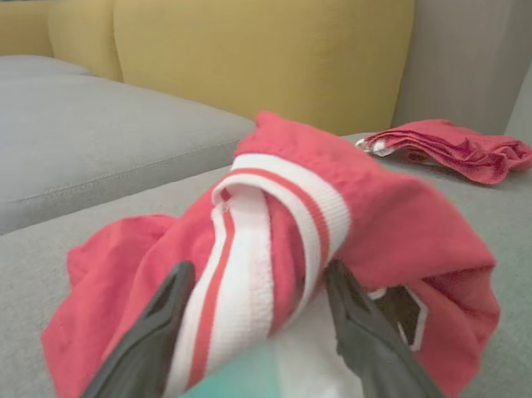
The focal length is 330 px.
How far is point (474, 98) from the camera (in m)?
0.715
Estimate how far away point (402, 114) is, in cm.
83.6
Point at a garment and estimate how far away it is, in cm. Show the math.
Pixel: (429, 142)
Edge pixels: (385, 131), (529, 169)
Apparent size = √((529 - 385)² + (169 - 131)²) = 149 px
Real size ≈ 18.0 cm
Depth = focal length × real size / apparent size = 330 × 18.0 / 149 = 39.9 cm
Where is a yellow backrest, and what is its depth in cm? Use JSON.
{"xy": [289, 51], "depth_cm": 65.8}
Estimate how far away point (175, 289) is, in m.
0.089
